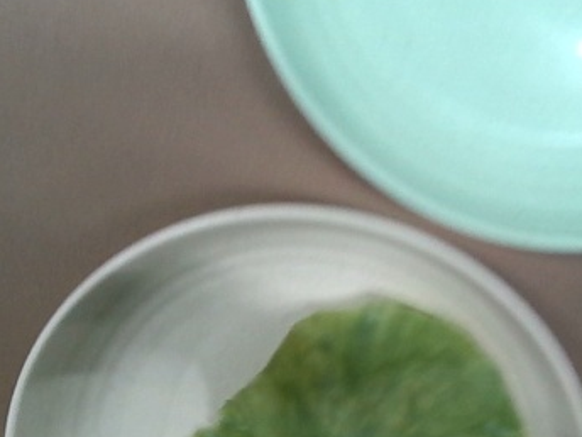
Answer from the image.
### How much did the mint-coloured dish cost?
I can't tell its price from the photo.

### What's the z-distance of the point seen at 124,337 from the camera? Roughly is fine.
23 centimetres

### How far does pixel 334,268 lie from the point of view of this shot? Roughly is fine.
21 centimetres

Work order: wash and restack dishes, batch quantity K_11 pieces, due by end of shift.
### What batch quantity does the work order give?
The work order gives a batch quantity of K_11 pieces.

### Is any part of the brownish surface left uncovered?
Yes, some of it is.

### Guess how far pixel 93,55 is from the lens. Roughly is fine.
23 centimetres

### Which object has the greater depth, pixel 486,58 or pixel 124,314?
pixel 124,314

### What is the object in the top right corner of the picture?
A light turquoise plate or bowl

